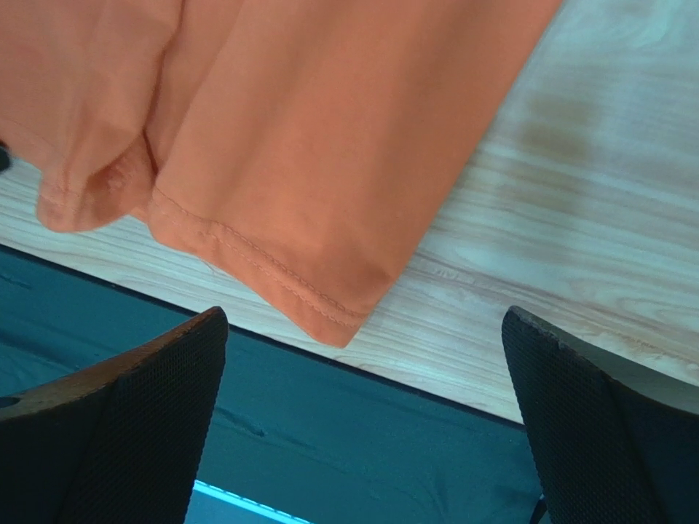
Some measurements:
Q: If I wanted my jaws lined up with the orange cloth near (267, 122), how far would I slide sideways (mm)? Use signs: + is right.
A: -39
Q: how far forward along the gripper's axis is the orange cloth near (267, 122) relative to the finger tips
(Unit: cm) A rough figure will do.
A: 7
